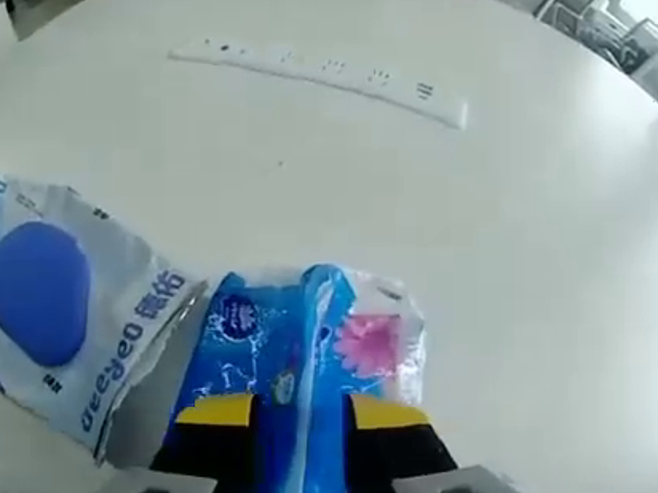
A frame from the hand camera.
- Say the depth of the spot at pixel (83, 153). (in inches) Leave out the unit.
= 8.0
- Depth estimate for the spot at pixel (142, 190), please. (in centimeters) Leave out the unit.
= 19.1
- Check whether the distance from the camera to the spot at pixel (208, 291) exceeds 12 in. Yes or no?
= No
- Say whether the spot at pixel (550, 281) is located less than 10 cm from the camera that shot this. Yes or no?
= No
